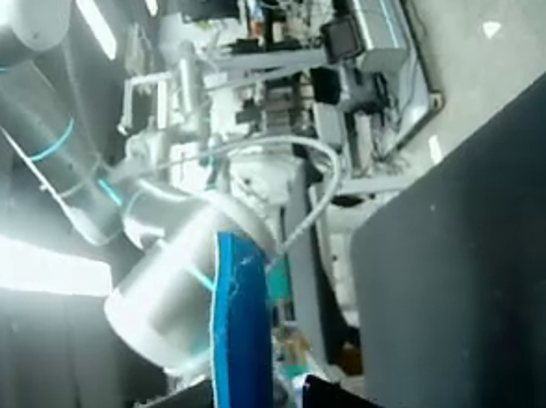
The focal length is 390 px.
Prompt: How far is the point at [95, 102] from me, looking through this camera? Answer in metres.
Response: 4.42m

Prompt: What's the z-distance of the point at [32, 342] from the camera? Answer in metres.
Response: 2.92m

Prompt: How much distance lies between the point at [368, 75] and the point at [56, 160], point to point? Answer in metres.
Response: 2.02m

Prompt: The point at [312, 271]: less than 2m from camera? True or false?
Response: true

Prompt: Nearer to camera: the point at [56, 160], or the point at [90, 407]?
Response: the point at [56, 160]

